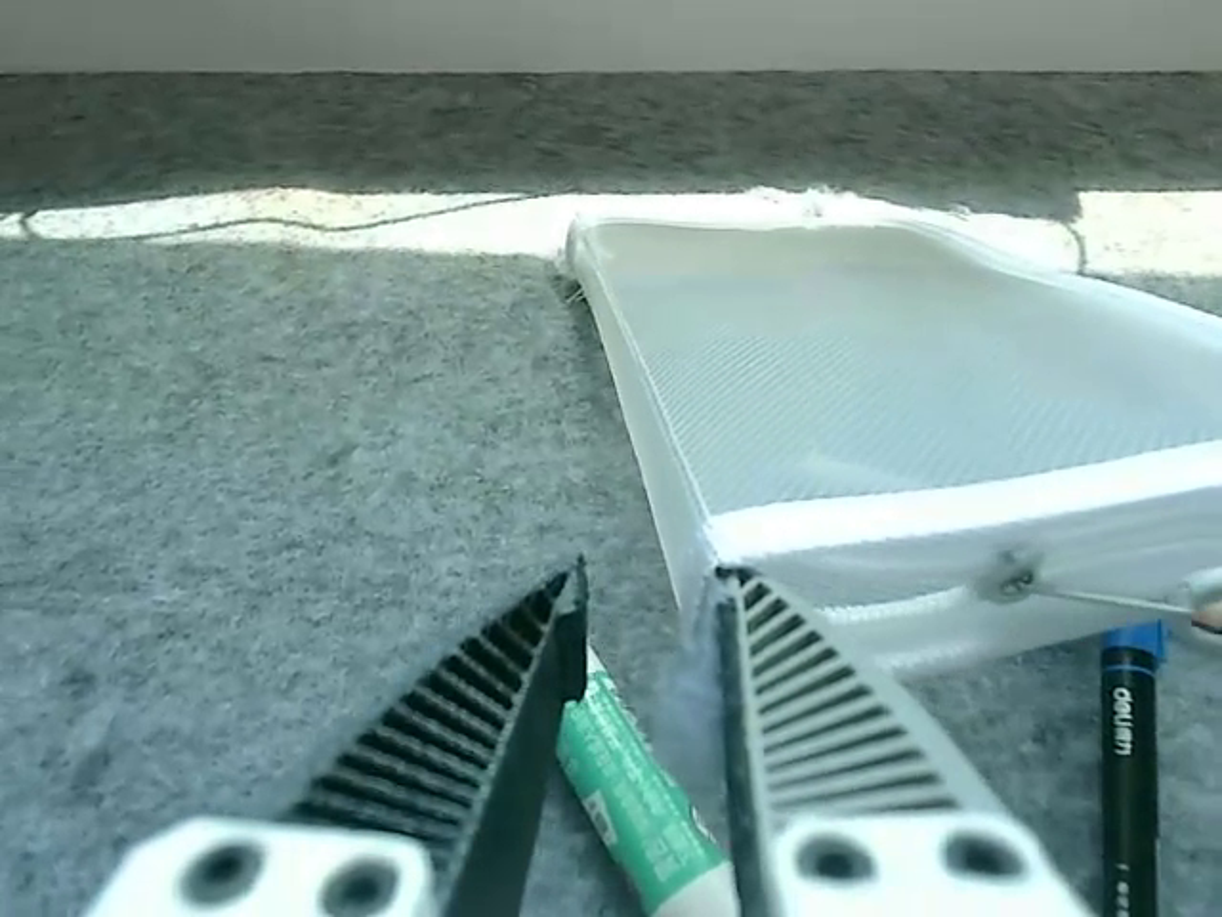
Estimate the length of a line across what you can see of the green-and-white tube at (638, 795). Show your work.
True span ~ 1.8 cm
Edge pixels: (595, 824), (670, 776)
Span in the image = sqrt((670 - 595)**2 + (824 - 776)**2) = 89 px
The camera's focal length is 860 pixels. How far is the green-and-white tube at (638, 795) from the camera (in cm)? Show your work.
Depth = focal length * true span / span in the image = 860 * 1.8 / 89 = 17.4 cm
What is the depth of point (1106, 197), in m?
0.354
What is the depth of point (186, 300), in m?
0.306
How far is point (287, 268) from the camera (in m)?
0.318
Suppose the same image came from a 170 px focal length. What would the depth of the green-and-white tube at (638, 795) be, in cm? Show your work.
Depth = focal length * true span / span in the image = 170 * 1.8 / 89 = 3.4 cm
